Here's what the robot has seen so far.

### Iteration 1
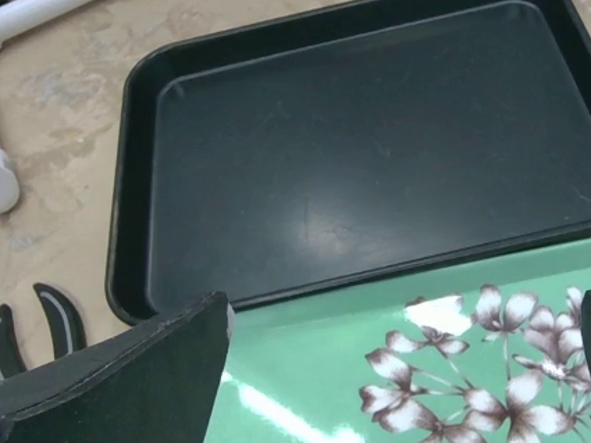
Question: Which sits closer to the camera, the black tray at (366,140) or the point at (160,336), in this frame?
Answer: The point at (160,336).

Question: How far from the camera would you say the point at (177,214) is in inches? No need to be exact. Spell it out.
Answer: Seventeen inches.


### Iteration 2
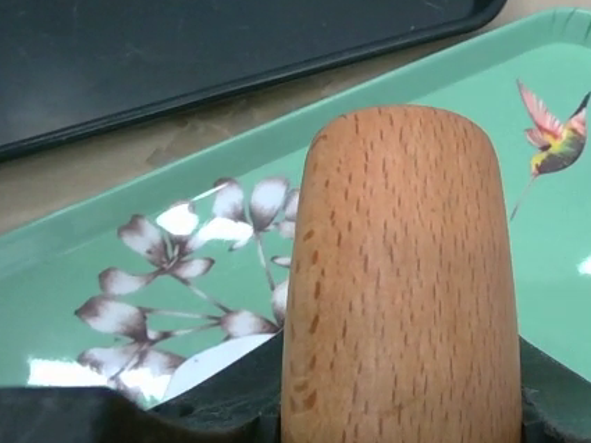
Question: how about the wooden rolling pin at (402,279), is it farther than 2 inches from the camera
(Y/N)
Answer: Y.

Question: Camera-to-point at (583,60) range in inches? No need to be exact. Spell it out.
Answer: Twelve inches.


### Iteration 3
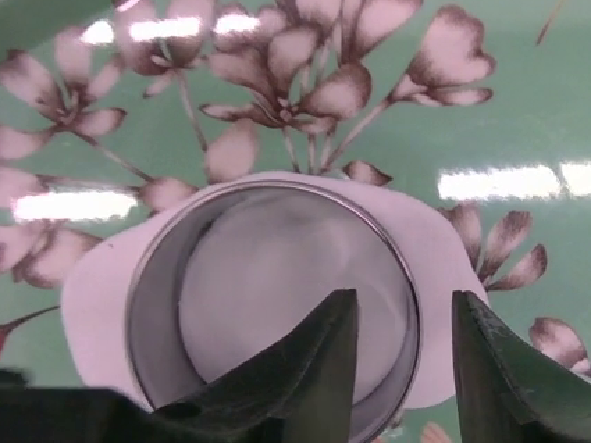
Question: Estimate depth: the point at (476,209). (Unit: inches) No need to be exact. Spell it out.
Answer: Eight inches.


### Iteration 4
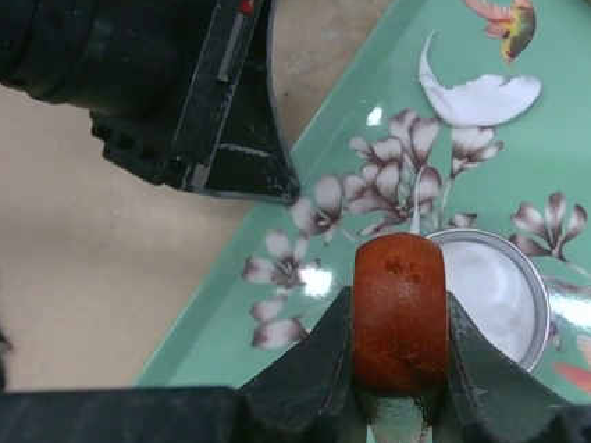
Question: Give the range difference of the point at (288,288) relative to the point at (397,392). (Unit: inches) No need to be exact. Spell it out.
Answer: Nine inches.

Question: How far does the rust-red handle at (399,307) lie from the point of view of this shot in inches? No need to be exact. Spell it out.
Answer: Four inches.

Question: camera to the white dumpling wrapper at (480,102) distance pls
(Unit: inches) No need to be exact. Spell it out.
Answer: Thirteen inches.

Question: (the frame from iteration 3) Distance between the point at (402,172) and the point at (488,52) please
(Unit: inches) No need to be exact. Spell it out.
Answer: Two inches.

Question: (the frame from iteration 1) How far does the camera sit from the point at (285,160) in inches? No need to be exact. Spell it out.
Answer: Seventeen inches.

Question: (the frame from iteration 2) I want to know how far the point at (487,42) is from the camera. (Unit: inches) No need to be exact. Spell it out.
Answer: Eleven inches.

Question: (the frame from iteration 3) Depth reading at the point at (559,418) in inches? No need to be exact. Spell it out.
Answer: Three inches.

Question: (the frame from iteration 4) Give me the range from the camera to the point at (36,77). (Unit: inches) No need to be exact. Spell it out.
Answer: Nine inches.

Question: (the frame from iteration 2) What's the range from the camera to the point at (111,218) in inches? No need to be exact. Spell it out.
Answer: Eleven inches.

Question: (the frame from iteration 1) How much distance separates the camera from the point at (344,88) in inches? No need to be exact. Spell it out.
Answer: Eighteen inches.

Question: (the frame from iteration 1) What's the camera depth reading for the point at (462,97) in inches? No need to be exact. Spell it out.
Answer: Seventeen inches.

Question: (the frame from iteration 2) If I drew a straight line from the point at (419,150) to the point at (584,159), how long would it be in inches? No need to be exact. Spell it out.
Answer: Nine inches.

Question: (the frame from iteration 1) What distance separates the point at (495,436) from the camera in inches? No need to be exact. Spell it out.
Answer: Twelve inches.

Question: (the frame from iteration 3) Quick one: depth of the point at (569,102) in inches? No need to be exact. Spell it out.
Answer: Seven inches.

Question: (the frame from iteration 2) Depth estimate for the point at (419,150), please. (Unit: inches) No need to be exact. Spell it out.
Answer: Four inches.

